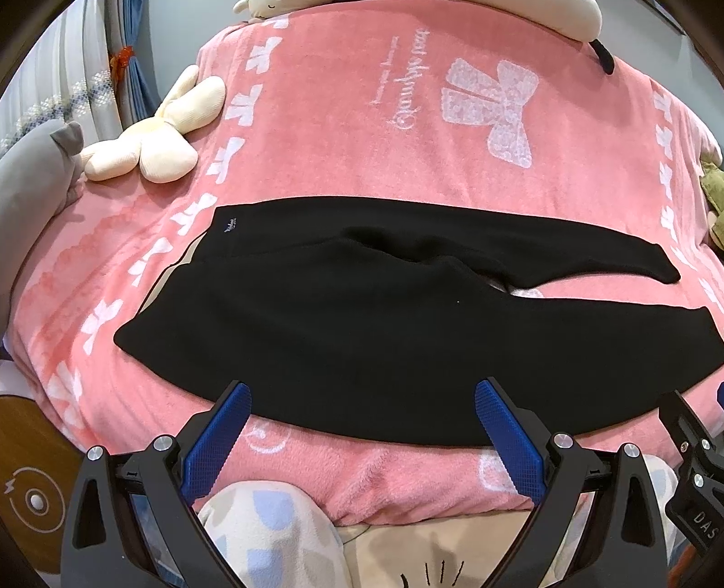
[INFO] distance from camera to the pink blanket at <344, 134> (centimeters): 50.0
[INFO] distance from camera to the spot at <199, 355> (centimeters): 25.0
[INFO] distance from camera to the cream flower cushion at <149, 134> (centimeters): 46.8
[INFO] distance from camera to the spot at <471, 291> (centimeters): 28.7
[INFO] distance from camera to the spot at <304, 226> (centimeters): 40.6
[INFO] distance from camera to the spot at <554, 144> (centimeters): 44.2
